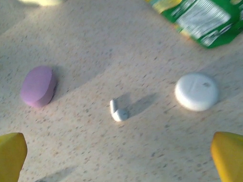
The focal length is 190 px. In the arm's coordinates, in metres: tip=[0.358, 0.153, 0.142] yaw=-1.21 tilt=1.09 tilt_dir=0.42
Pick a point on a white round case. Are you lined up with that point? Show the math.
White round case: pixel (196, 91)
Spot straight below the gripper: (133, 176)
Error right in the image ≈ 0.080 m
Error up in the image ≈ 0.083 m
Image right, in the arm's axes = (cos(yaw), sin(yaw)) = (cos(-1.21), sin(-1.21)) = (0.353, -0.936)
Image up, in the arm's axes = (-sin(yaw), cos(yaw)) = (0.936, 0.353)
Move = error right × image right + error up × image up = 0.080 × (0.353, -0.936) + 0.083 × (0.936, 0.353) = (0.106, -0.046) m
Goal = tip + move = (0.358, 0.153) + (0.106, -0.046) = (0.464, 0.107) m
Length of the move = √(0.106² + (-0.046)²) = 0.116 m
Lined up (within 0.02 m)? 0.116 ≥ 0.02, so no
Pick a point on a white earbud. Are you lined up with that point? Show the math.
White earbud: pixel (118, 111)
Spot straight below the gripper: (133, 176)
Error right in the image ≈ -0.012 m
Error up in the image ≈ 0.070 m
Image right, in the arm's axes = (cos(yaw), sin(yaw)) = (cos(-1.21), sin(-1.21)) = (0.353, -0.936)
Image up, in the arm's axes = (-sin(yaw), cos(yaw)) = (0.936, 0.353)
Move = error right × image right + error up × image up = -0.012 × (0.353, -0.936) + 0.070 × (0.936, 0.353) = (0.061, 0.036) m
Goal = tip + move = (0.358, 0.153) + (0.061, 0.036) = (0.419, 0.189) m
Length of the move = √(0.061² + 0.036²) = 0.071 m
Lined up (within 0.02 m)? 0.071 ≥ 0.02, so no
